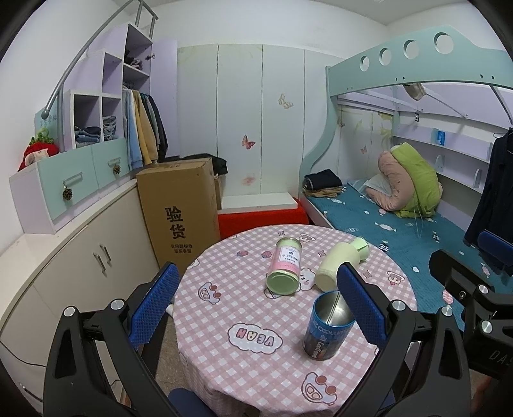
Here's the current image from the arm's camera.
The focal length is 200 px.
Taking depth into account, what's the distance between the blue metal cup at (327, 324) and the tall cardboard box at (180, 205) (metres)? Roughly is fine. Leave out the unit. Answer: 1.11
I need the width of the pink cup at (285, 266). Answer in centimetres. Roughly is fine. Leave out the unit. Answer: 6
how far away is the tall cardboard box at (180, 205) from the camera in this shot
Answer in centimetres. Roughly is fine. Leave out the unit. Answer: 115
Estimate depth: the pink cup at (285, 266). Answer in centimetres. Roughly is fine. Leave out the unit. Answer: 39
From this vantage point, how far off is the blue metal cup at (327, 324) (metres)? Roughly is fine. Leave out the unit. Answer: 0.21
